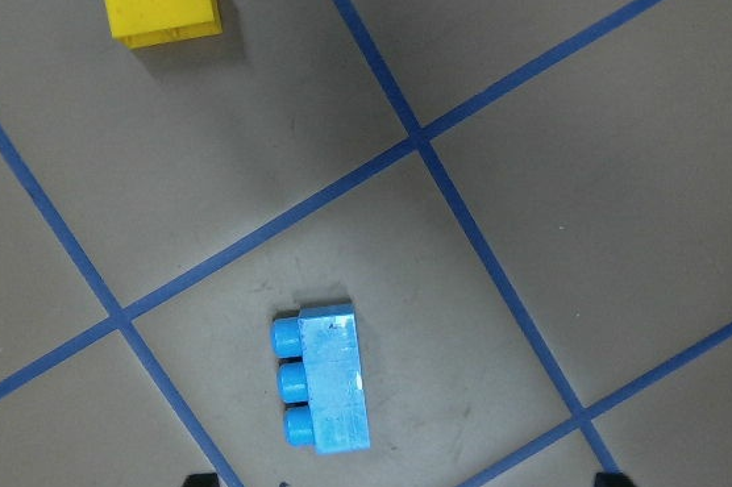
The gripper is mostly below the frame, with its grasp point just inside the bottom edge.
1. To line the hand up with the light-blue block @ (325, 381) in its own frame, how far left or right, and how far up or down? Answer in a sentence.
You'd move 1.4 in to the left and 1.6 in down.
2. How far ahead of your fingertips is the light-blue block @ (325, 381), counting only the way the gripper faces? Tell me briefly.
Something like 8.9 in.
